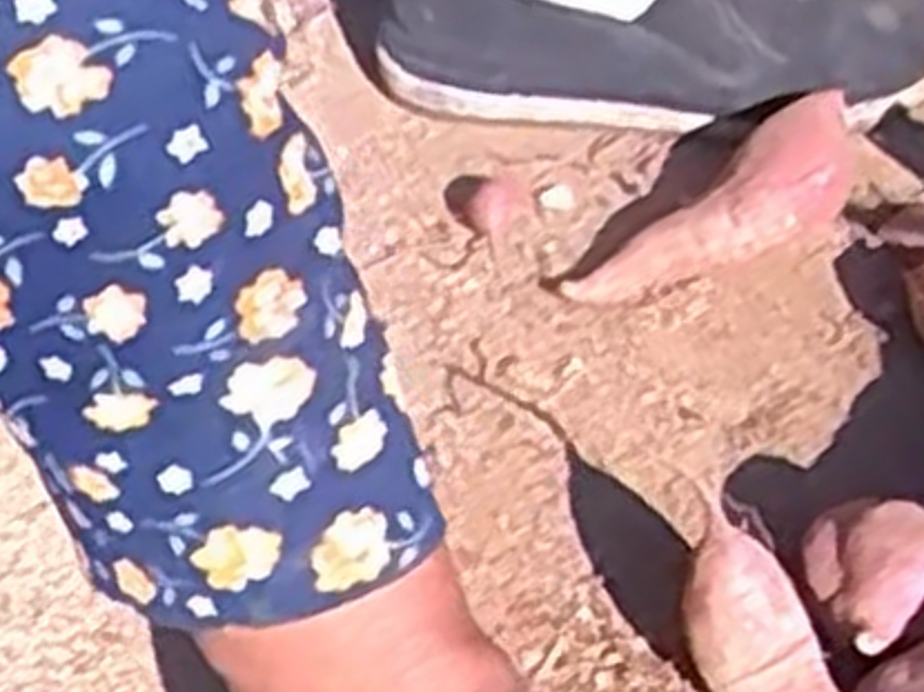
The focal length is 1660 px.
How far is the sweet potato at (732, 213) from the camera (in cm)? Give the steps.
Endpoints: (574, 304), (834, 96)
True span ≈ 12.5 cm
Apparent span = √((834 - 574)² + (304 - 96)²) = 333 px
Distance = focal length · true span / apparent span = 1660 · 12.5 / 333 = 62.3 cm
